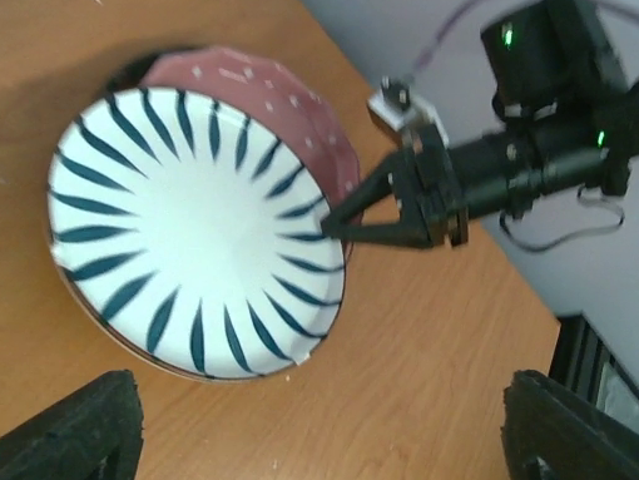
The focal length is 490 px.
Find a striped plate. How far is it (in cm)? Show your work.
Location: (189, 245)
Edges: (78, 119), (310, 352)
Span in the image = √((310 − 78)² + (352 − 119)²) = 329 px
Actual span ≈ 19.9 cm
Distance from the camera = focal length × actual span ÷ span in the image = 490 × 19.9 ÷ 329 = 29.6 cm
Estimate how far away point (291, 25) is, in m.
0.500
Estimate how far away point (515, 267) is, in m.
0.594
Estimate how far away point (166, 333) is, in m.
0.270
